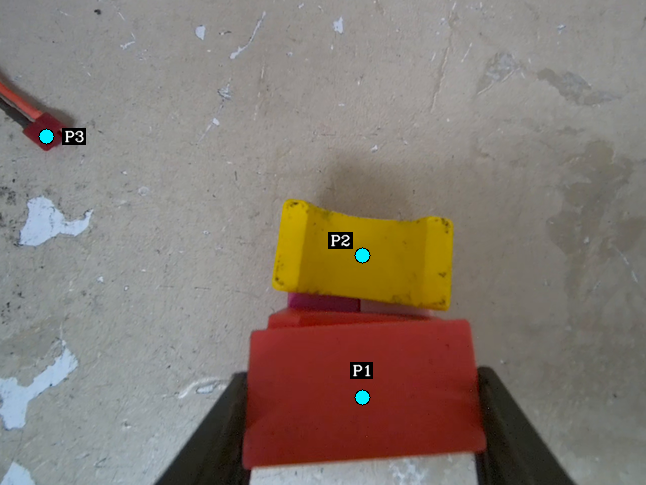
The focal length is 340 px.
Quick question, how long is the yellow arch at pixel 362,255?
5.7 centimetres
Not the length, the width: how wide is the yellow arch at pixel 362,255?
2.8 centimetres
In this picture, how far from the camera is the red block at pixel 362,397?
7.9 centimetres
